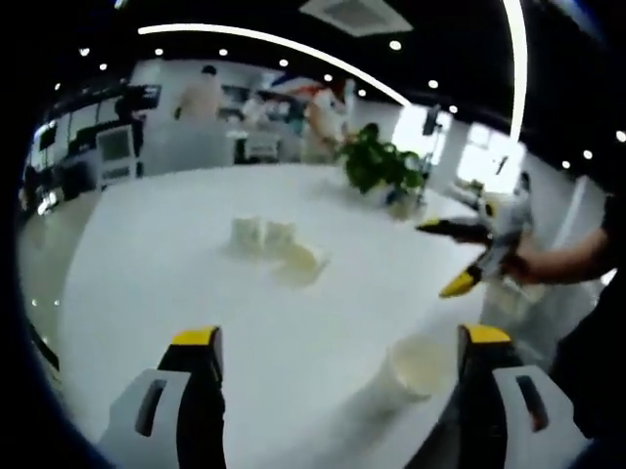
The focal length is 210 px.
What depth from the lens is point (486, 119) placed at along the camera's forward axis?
140.97 inches

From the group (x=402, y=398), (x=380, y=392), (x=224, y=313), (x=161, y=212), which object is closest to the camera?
(x=402, y=398)

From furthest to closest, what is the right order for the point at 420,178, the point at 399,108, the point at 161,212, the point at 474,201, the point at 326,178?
the point at 399,108 → the point at 474,201 → the point at 326,178 → the point at 420,178 → the point at 161,212

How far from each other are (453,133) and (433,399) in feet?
19.426

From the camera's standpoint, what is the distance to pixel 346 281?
0.414 m

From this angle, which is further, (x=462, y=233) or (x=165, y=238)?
(x=165, y=238)

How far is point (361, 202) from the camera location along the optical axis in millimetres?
877

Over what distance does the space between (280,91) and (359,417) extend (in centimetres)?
588.0

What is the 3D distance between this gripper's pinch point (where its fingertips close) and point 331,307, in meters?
0.232

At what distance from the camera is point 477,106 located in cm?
321.5

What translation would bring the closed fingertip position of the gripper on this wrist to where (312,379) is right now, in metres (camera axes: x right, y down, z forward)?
(-0.027, 0.129, 0.101)

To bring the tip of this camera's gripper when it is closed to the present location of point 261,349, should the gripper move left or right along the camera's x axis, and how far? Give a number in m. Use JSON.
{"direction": "left", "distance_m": 0.098}

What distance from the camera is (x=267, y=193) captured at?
719mm

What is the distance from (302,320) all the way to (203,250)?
25.8 centimetres

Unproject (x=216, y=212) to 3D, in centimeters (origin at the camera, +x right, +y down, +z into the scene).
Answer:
(-33.9, -8.0, 52.2)

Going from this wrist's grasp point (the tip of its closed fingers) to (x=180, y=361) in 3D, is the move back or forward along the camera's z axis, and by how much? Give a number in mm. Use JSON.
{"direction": "back", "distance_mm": 65}

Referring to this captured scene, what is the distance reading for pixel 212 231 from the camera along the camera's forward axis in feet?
1.452

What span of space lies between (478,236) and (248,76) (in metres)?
5.398

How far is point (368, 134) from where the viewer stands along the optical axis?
784 mm

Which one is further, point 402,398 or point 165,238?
point 165,238

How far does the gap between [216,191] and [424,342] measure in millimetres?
741

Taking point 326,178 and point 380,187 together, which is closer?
point 380,187

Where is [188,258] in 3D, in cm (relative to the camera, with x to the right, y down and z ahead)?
(-29.6, 3.6, 34.2)

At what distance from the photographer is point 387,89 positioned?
4.216 meters

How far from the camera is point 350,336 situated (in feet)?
0.987

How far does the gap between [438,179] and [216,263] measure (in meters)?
5.678

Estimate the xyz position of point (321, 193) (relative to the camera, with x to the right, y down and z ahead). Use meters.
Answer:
(-0.059, -0.193, 0.848)
